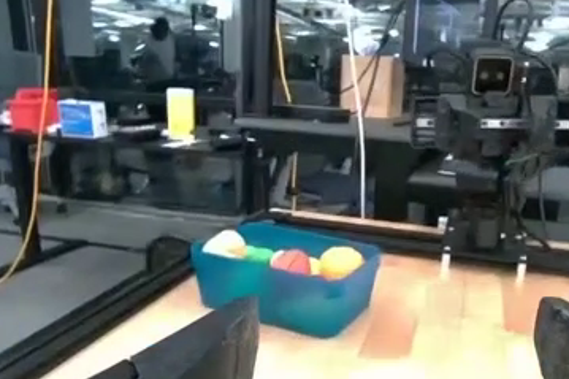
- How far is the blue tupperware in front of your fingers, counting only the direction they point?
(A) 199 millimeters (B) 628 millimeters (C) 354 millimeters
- C
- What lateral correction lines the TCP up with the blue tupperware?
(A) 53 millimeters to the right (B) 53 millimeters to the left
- B
